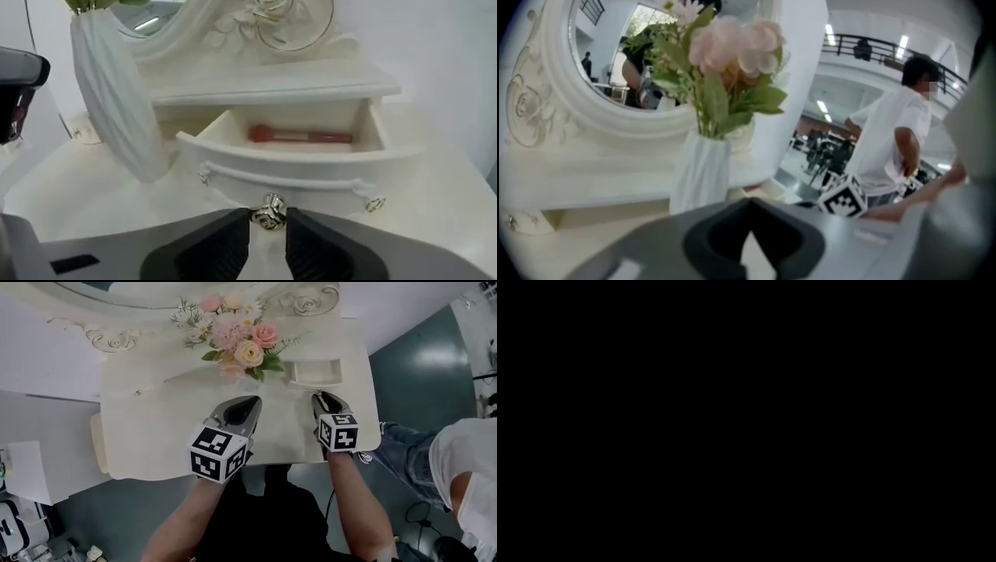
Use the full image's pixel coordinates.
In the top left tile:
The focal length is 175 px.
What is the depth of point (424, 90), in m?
0.23
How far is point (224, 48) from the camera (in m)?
0.28
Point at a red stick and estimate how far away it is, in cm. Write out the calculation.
Location: (301, 134)
Endpoints: (249, 133), (349, 133)
Size in the image = 349 - 249 = 100 px
True size ≈ 11.6 cm
Depth = focal length * true size / size in the image = 175 * 11.6 / 100 = 20.3 cm
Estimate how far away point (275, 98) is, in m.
0.15
